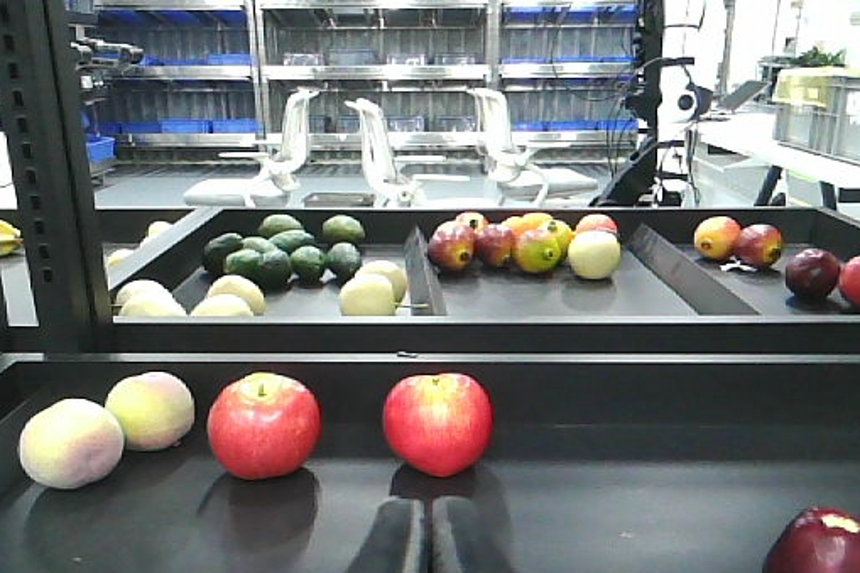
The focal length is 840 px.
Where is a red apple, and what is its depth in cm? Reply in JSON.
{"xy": [266, 416], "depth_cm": 71.3}
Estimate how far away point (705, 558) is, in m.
0.630
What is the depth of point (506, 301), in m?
1.252
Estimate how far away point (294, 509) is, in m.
0.703
